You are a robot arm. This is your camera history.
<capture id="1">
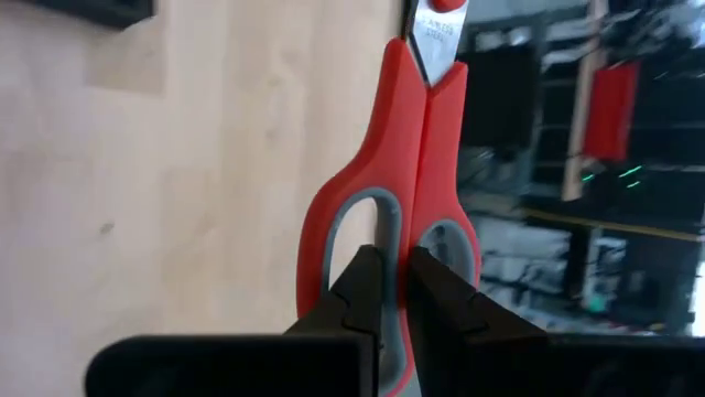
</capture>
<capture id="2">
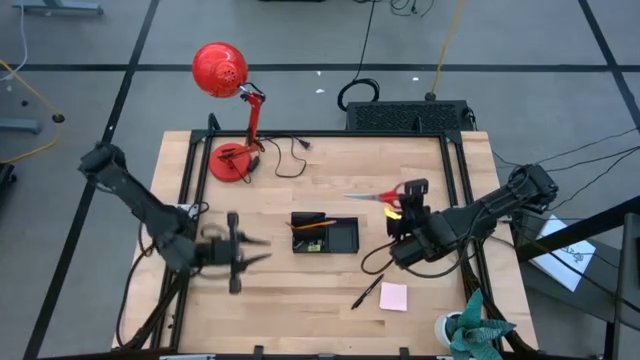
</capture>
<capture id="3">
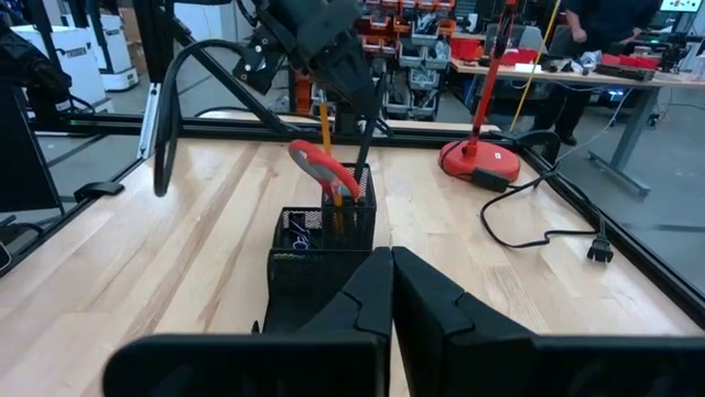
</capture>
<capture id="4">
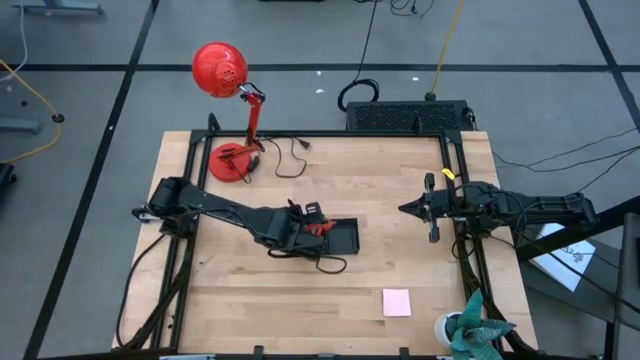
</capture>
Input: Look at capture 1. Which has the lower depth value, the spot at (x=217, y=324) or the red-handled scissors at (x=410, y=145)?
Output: The red-handled scissors at (x=410, y=145).
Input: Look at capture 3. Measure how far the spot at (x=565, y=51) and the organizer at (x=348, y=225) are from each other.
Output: Approximately 284.4cm.
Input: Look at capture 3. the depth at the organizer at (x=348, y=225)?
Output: Approximately 34.9cm.
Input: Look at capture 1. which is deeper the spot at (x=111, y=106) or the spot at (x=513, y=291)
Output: The spot at (x=513, y=291).
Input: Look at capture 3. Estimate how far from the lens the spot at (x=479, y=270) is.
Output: Approximately 41.5cm.
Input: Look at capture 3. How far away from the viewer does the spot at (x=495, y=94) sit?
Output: Approximately 269.2cm.
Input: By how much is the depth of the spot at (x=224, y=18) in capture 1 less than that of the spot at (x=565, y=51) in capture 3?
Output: 222.1cm.
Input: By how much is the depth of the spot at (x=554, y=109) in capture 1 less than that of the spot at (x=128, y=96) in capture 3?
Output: 109.1cm.
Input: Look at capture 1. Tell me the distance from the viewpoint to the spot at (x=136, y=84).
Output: Approximately 24.0cm.
